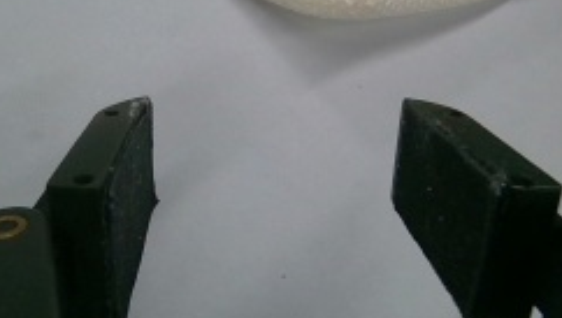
How much farther into the scene does the surface at (344, 149) lie than the surface at (196, 177), in millimetres? -> I'd say 26 mm.
what depth is the surface at (384, 63) at
In millimetres, please. -> Estimated at 196 mm.
Ranking the surface at (472, 61) and the surface at (323, 242) by distance from the camera, which comes out farther? -> the surface at (472, 61)
What's the range from the camera to the surface at (124, 235), in millimetres? -> Roughly 79 mm from the viewpoint.
I'd like the distance from the camera to the surface at (156, 135). In millimetres, please. -> It's about 148 mm away.
